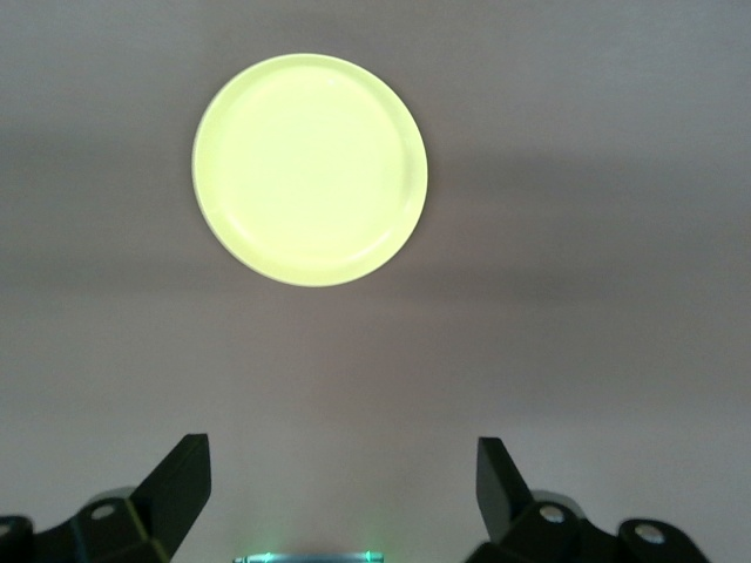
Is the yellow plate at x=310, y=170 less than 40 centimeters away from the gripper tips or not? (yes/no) Yes.
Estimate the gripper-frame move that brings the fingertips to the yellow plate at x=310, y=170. Left 4.3 centimeters; up 12.7 centimeters; forward 22.6 centimeters.
